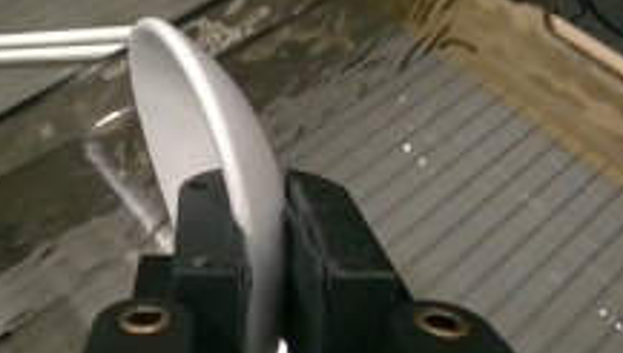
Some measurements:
Checking: how far is pixel 101,251 from my camera right now (centimetres)? A rough figure will do. Answer: Its depth is about 22 cm.
How far away from the viewer does pixel 279,127 sit (centimetres)? A rough figure will do. Answer: Roughly 25 cm from the viewpoint.
Any idea how far pixel 589,311 is from pixel 38,225 (centimetres)? A rough figure will do. Answer: They're about 19 cm apart.
